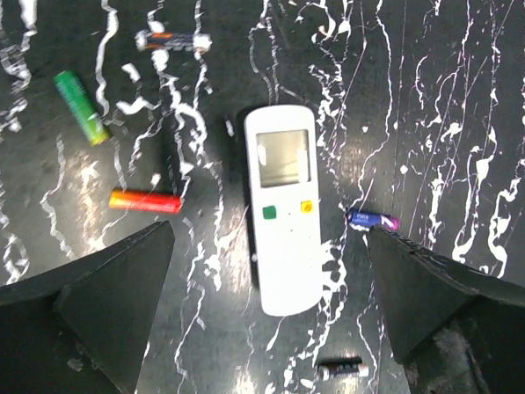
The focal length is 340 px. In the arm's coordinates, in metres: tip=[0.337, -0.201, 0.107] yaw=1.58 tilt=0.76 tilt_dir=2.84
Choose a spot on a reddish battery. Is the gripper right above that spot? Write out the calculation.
Reddish battery: at (129, 200)
Where the gripper would land: (231, 193)
Error right in the image: about -0.066 m
Error up in the image: about 0.000 m
Image right, in the arm's axes = (cos(yaw), sin(yaw)) = (cos(1.58), sin(1.58)) = (-0.009, 1.000)
Image up, in the arm's axes = (-sin(yaw), cos(yaw)) = (-1.000, -0.009)
Move = error right * image right + error up * image up = -0.066 * (-0.009, 1.000) + 0.000 * (-1.000, -0.009) = (0.001, -0.066) m
Target = tip + move = (0.337, -0.201) + (0.001, -0.066) = (0.338, -0.267) m
Length of the move = sqrt(0.001^2 + (-0.066)^2) = 0.066 m
Lined up (within 0.02 m)? 0.066 >= 0.02, so no
